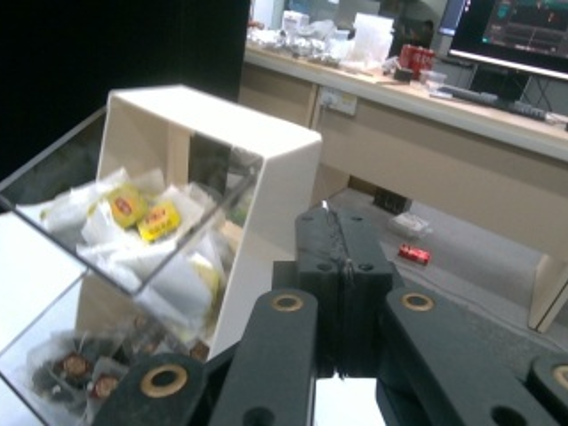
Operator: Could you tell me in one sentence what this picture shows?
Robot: A dark robotic gripper is in front of a white storage unit with clear drawers full of small wrapped items, with a cluttered desk and a monitor in the background.
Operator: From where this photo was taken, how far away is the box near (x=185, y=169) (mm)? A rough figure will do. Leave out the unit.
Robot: 333
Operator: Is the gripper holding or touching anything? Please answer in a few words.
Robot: Nothing that I can see.
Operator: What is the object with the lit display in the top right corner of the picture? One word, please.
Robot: Monitor
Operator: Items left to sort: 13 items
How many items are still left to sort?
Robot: There are 13 items left to sort.
